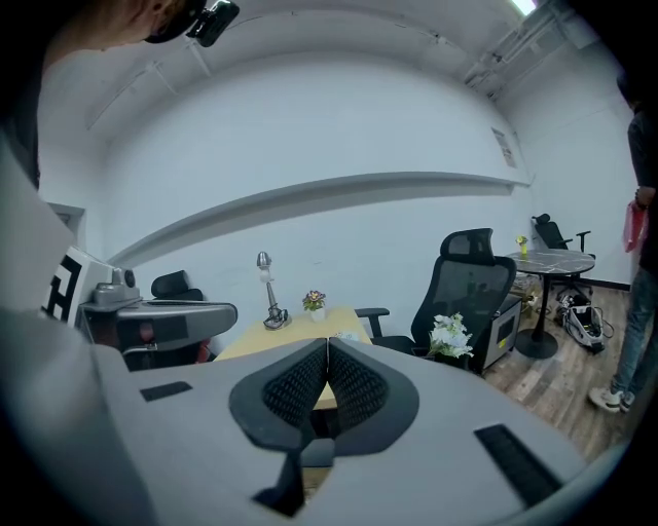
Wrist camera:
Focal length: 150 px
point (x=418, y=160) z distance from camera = 95 centimetres
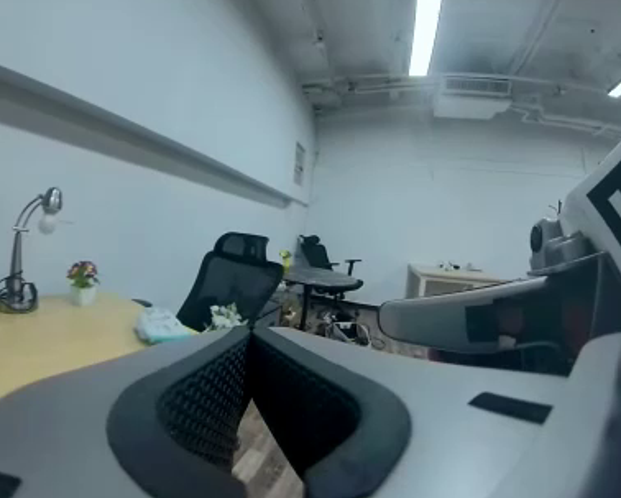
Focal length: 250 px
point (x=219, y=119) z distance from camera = 147 centimetres
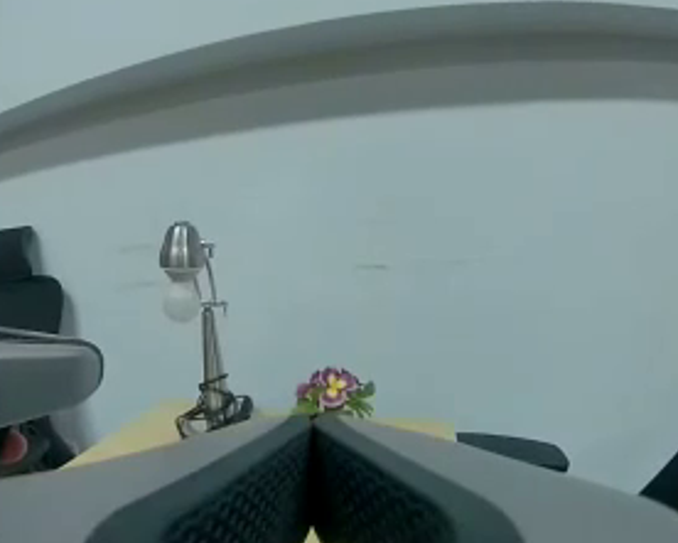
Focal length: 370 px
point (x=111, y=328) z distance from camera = 97 centimetres
